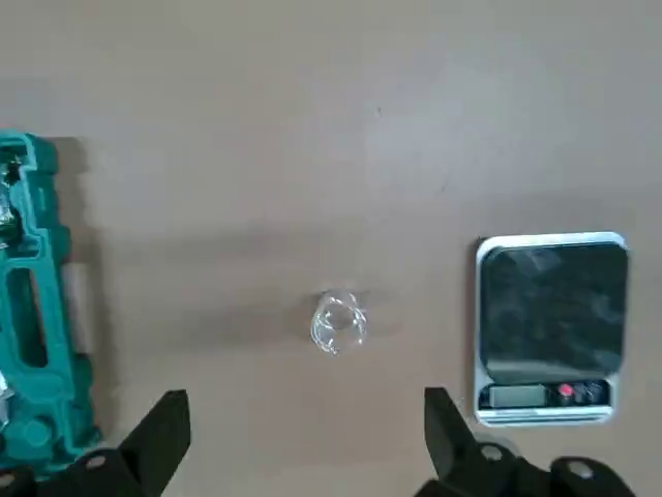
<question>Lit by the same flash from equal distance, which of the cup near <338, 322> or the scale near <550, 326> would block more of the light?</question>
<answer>the scale</answer>
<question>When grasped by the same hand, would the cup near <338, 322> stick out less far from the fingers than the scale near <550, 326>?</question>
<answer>yes</answer>
